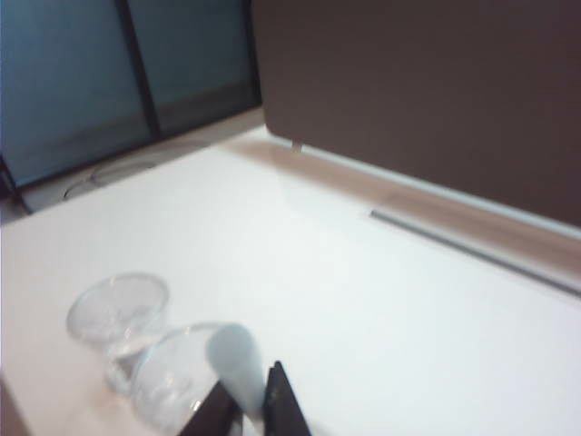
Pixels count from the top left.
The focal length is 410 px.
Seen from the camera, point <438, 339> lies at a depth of 50 centimetres.
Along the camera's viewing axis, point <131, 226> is 77 centimetres out.
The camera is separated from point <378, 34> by 72 centimetres.
